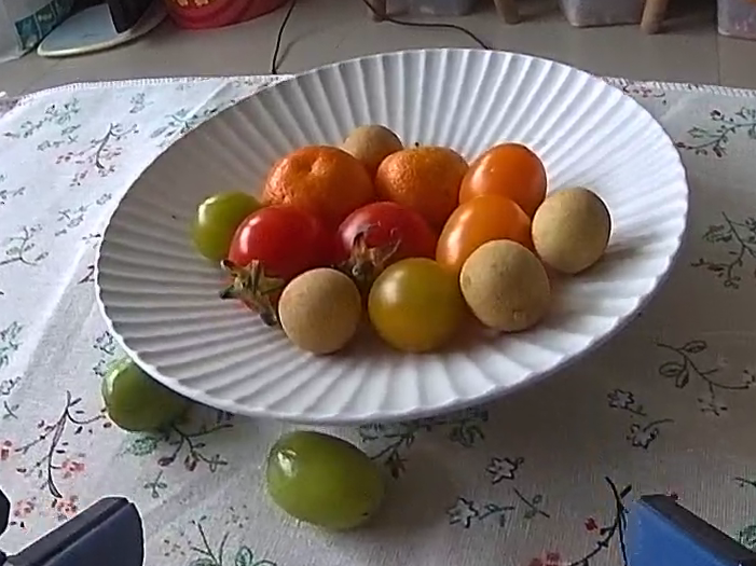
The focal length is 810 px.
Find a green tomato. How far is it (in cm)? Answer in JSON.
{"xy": [321, 479], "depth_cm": 21.8}
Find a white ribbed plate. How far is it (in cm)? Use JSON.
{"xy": [465, 99], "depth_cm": 33.4}
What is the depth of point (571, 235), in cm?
23.5
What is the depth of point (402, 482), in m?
0.234
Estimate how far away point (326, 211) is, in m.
0.280
